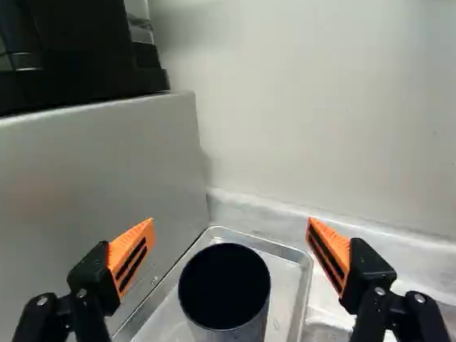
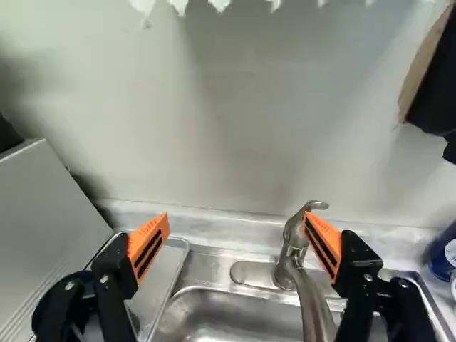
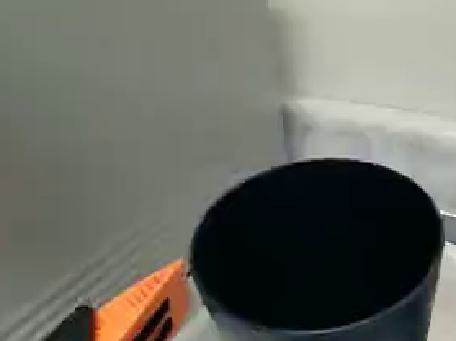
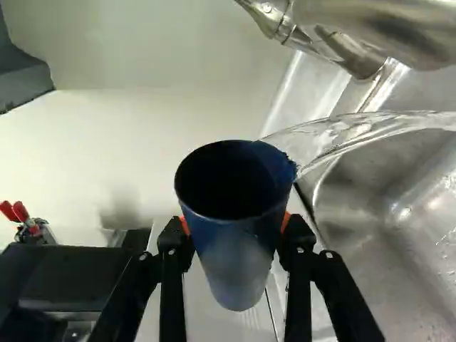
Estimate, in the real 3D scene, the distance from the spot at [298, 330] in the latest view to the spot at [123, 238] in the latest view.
516 millimeters
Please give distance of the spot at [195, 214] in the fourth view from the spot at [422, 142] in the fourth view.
403 millimeters
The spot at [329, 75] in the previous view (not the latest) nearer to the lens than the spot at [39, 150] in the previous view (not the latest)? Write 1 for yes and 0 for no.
0
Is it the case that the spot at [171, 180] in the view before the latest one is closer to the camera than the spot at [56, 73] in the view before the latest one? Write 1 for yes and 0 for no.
0
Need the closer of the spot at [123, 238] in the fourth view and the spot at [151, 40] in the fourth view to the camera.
The spot at [151, 40] in the fourth view
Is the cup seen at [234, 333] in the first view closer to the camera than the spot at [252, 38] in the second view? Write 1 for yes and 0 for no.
1
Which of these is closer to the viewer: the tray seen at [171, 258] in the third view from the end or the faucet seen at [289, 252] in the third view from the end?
The faucet
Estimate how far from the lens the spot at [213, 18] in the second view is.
227 millimeters
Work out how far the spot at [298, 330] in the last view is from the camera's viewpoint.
79 millimeters
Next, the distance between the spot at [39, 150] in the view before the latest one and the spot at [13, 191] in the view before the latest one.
22 millimeters
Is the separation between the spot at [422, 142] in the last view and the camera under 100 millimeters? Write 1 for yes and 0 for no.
0
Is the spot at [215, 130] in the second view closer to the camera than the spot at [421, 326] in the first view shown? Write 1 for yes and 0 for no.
0
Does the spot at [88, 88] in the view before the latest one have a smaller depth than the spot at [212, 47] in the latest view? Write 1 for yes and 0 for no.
1
